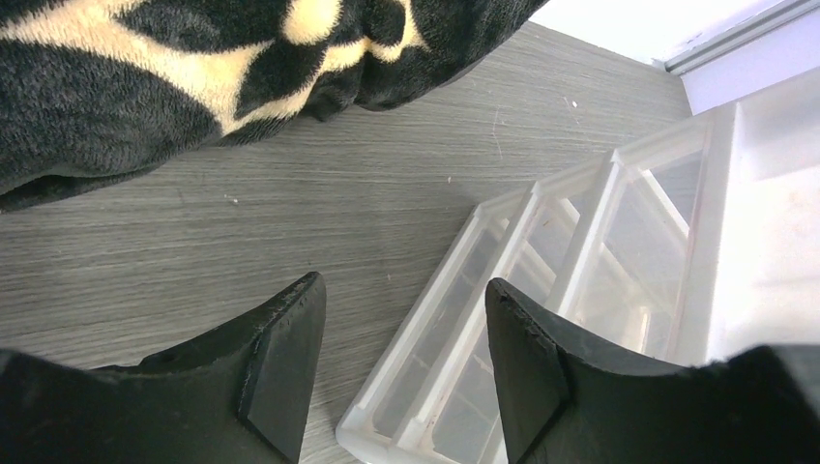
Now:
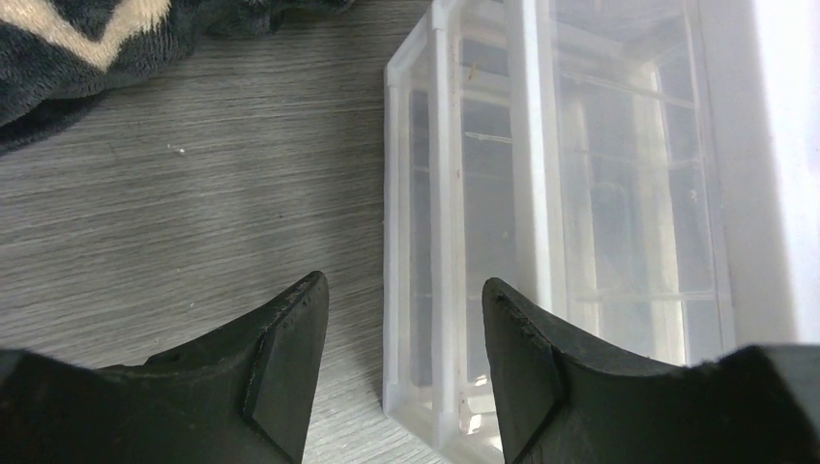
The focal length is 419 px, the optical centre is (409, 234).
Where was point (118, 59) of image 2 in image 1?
[236, 131]
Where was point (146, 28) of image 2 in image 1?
[280, 117]
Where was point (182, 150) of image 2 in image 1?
[235, 200]
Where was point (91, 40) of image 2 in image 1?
[236, 119]
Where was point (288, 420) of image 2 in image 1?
on the gripper
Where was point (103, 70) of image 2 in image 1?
[222, 137]
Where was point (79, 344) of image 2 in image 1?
[133, 362]
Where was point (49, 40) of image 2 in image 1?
[217, 118]
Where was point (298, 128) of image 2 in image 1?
[327, 191]
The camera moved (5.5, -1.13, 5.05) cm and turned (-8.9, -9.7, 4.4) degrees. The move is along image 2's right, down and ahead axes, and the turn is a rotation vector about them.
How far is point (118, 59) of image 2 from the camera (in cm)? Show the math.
Same point in image 1: (236, 131)
Lens distortion: small
Without the rotation = (236, 131) rotated by (8.9, 9.7, -4.4) degrees = (299, 78)
Parallax in x = 299 - 118 = 181 px
Pixels from centre = 299 - 409 = -110 px
Depth = (focal length * move right - pixels from centre * move ahead) / parallax = (419 * 5.5 - (-110) * 5.05) / 181 = (2304.5 - (-555.5)) / 181 = 2860 / 181 = 15.8 cm
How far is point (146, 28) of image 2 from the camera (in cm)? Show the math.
Same point in image 1: (280, 117)
Lens distortion: small
Without the rotation = (280, 117) rotated by (8.9, 9.7, -4.4) degrees = (339, 57)
Parallax in x = 339 - 146 = 193 px
Pixels from centre = 339 - 409 = -70 px
Depth = (focal length * move right - pixels from centre * move ahead) / parallax = (419 * 5.5 - (-70) * 5.05) / 193 = (2304.5 - (-353.5)) / 193 = 2658 / 193 = 13.8 cm
